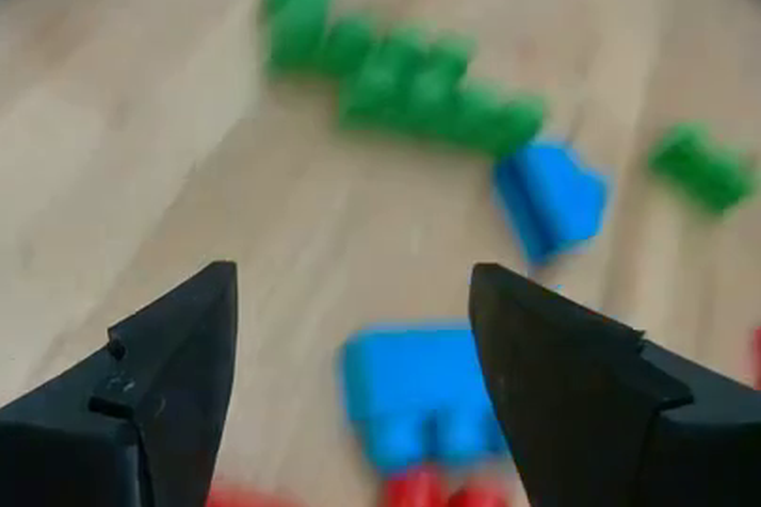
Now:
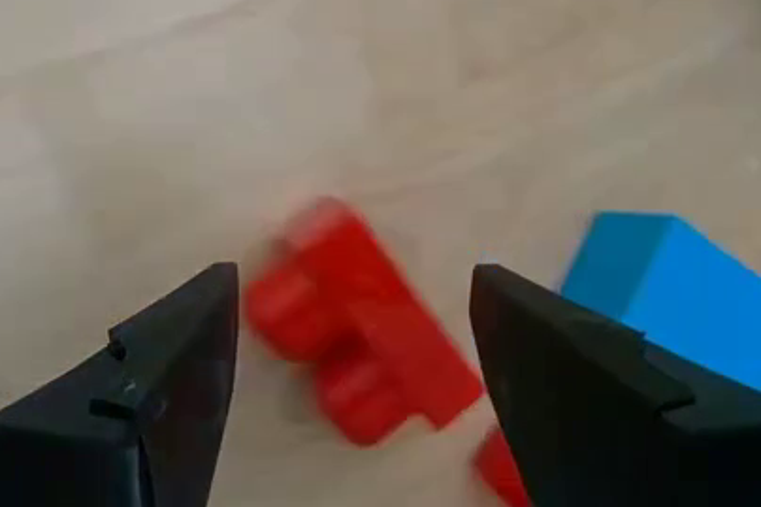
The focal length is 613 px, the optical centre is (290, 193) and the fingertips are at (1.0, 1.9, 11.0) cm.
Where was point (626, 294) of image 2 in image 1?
[383, 397]
